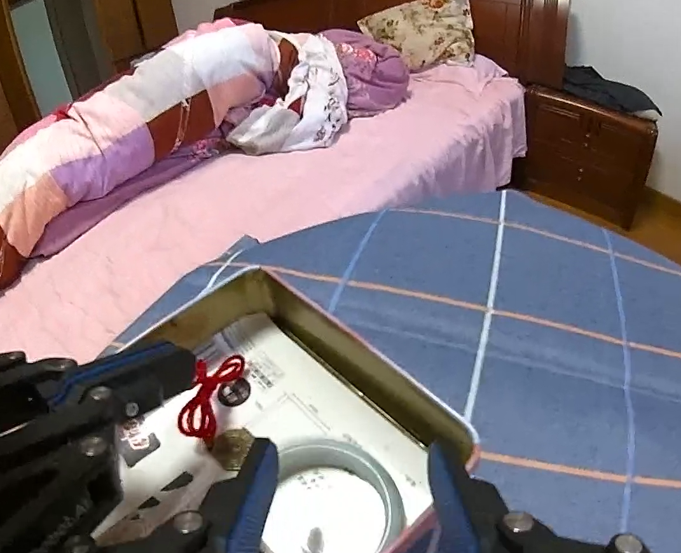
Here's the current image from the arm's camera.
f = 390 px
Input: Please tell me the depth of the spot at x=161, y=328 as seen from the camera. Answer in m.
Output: approximately 0.179 metres
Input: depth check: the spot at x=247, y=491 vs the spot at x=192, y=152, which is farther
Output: the spot at x=192, y=152
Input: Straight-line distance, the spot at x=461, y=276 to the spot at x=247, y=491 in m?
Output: approximately 0.195 metres
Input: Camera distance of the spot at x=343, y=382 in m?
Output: approximately 0.194 metres
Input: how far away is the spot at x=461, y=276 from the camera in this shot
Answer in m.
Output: approximately 0.241 metres
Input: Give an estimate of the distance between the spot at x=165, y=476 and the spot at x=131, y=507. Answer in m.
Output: approximately 0.025 metres
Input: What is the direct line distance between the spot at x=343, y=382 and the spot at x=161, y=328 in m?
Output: approximately 0.096 metres
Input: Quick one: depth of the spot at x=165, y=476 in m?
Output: approximately 0.158 metres
